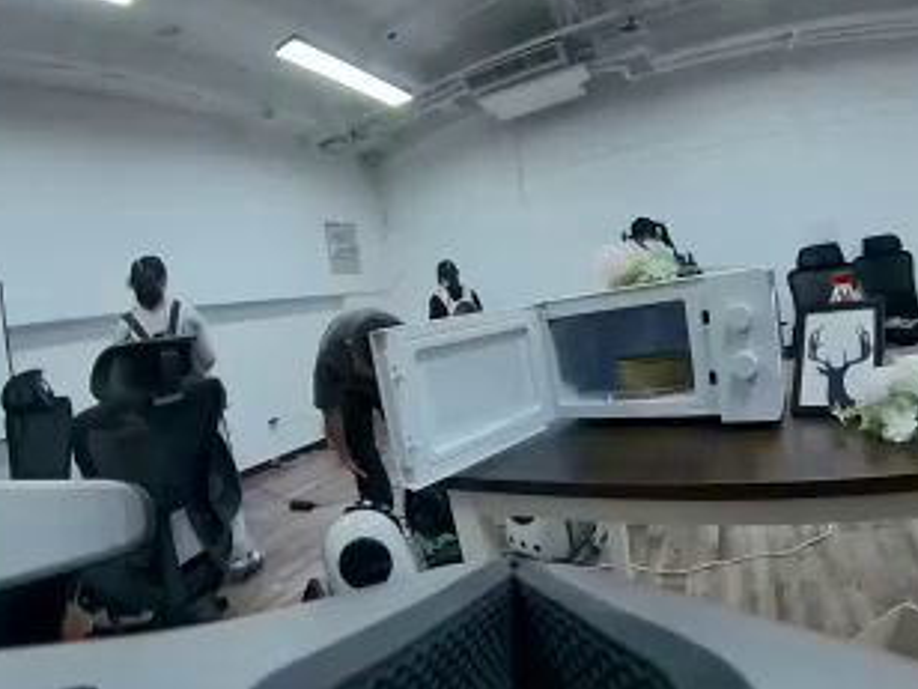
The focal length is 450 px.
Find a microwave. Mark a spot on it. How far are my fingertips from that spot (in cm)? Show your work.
Where the fingertips would meet: pixel (501, 559), depth ≈ 10.7 cm
Microwave: pixel (466, 386), depth ≈ 76.0 cm
Ahead = object depth − fingertip depth = 76.0 − 10.7 = 65.3 cm
Right of the fingertips ≈ -10.0 cm
Down from the fingertips ≈ 1.4 cm
Distance = √(ahead² + right² + down²) = √(65.3² + (-10.0)² + 1.4²) = 66.1 cm
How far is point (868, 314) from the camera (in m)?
0.673
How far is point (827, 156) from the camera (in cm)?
326.9
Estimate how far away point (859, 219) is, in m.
3.255
